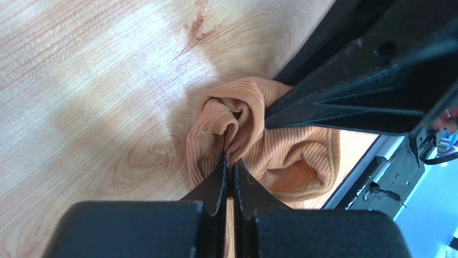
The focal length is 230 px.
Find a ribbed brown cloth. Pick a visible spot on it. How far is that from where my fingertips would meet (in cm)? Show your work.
Where the fingertips would meet: at (231, 161), depth ≈ 14.9 cm
Ribbed brown cloth: at (279, 155), depth ≈ 15.0 cm
Forward = object depth - fingertip depth = 15.0 - 14.9 = 0.1 cm
Right of the fingertips ≈ 3.1 cm
Down from the fingertips ≈ -0.3 cm
Total distance = √(forward² + right² + down²) = √(0.1² + 3.1² + (-0.3)²) = 3.1 cm
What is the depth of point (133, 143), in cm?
12.3
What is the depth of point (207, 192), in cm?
8.8
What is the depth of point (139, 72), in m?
0.116
